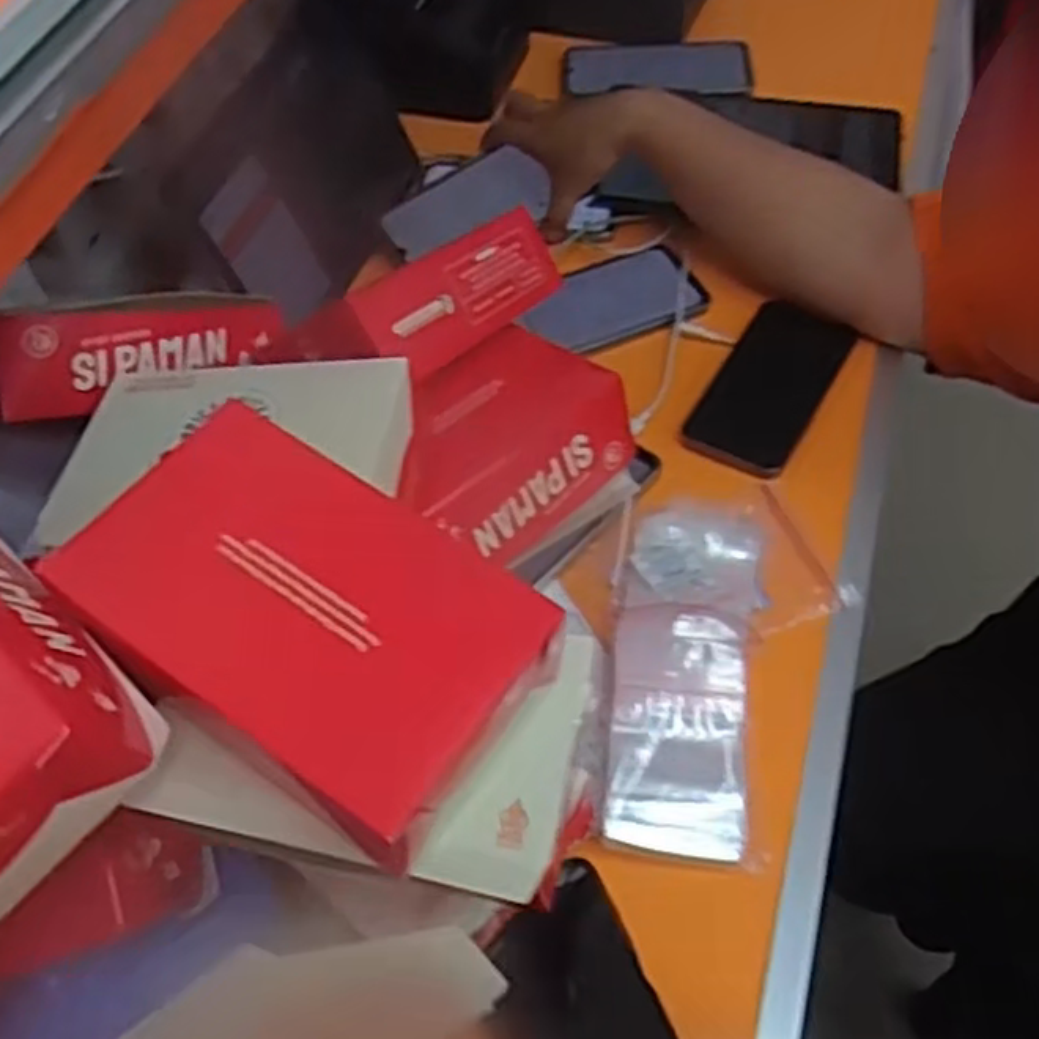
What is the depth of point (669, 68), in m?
0.965
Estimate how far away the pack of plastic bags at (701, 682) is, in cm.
60.4
